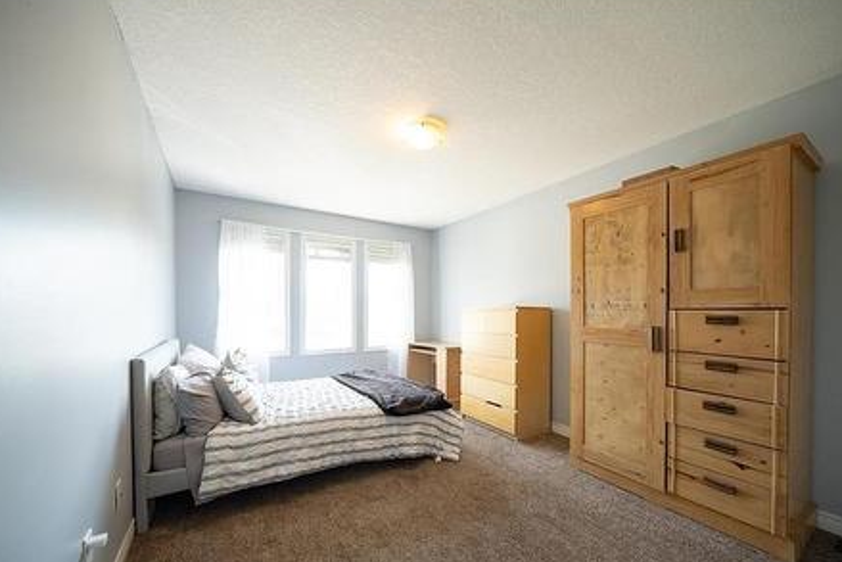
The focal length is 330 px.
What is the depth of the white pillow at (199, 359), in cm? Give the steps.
Endpoints: (181, 352), (217, 372)
True size ~ 32.6 cm
Apparent size = sqrt((217 - 181)**2 + (372 - 352)**2) = 41 px
Distance = focal length * true size / apparent size = 330 * 32.6 / 41 = 262.4 cm
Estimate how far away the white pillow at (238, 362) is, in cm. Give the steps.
Endpoints: (222, 361), (259, 376)
True size ~ 34.0 cm
Apparent size = sqrt((259 - 222)**2 + (376 - 361)**2) = 40 px
Distance = focal length * true size / apparent size = 330 * 34.0 / 40 = 280.5 cm
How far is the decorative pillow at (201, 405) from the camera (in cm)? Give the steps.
Endpoints: (201, 375), (201, 435)
True size ~ 35.4 cm
Apparent size = 435 - 375 = 60 px
Distance = focal length * true size / apparent size = 330 * 35.4 / 60 = 194.7 cm
